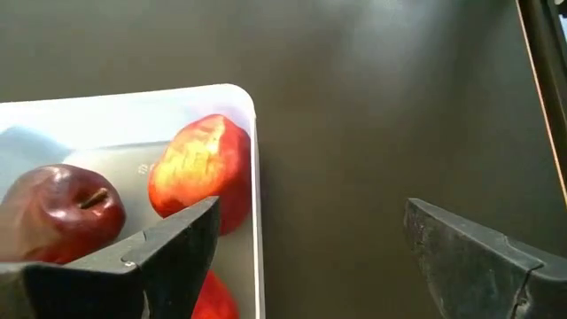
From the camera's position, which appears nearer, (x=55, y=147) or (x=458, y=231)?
(x=458, y=231)

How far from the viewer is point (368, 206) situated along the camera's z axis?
0.209 metres

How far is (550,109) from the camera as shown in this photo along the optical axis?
0.223 metres

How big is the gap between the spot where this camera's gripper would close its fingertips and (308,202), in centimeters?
10.3

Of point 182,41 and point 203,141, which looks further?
point 182,41

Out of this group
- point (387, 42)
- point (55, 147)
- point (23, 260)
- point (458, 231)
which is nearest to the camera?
point (458, 231)

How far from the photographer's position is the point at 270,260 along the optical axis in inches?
7.91

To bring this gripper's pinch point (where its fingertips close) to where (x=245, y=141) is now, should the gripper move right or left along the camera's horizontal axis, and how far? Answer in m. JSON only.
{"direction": "left", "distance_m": 0.035}

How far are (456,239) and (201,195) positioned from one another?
0.124m

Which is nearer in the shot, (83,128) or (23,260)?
(23,260)

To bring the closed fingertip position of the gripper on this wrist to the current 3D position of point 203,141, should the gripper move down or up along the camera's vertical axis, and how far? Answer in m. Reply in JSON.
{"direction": "up", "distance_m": 0.032}

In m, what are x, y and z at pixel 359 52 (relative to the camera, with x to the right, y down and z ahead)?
(0.063, -0.095, 0.247)

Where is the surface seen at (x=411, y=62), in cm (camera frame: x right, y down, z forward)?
(10.6, -8.5, 24.2)

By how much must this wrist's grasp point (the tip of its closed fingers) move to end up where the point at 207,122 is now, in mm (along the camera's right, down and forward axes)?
(-58, -44, 66)

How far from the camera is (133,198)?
0.714ft

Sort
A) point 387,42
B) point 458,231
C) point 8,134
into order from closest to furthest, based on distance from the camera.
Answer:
point 458,231
point 8,134
point 387,42

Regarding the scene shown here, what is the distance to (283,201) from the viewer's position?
213 millimetres

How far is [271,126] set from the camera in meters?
0.232

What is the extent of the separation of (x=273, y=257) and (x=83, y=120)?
15.7 cm

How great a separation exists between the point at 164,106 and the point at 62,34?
192 millimetres

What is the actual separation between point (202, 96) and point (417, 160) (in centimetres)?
16.1

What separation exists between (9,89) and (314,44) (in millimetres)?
280

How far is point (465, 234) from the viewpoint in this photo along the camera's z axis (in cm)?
7.5

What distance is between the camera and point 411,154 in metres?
0.219

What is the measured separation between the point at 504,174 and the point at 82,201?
289mm

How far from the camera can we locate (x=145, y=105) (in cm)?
17.6

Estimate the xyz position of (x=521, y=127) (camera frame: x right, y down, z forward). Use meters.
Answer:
(0.183, -0.028, 0.220)
